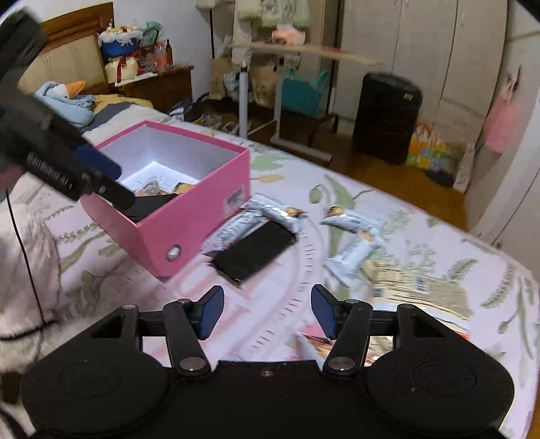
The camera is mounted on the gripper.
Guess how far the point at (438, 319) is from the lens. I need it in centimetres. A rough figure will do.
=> 23 cm
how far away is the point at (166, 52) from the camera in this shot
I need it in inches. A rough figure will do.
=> 42 in
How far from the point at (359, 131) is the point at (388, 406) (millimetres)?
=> 1659 mm
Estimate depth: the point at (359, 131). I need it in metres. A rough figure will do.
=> 1.43 m
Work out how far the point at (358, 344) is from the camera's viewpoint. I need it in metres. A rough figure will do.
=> 0.06 m
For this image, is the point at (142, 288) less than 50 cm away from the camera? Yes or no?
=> Yes
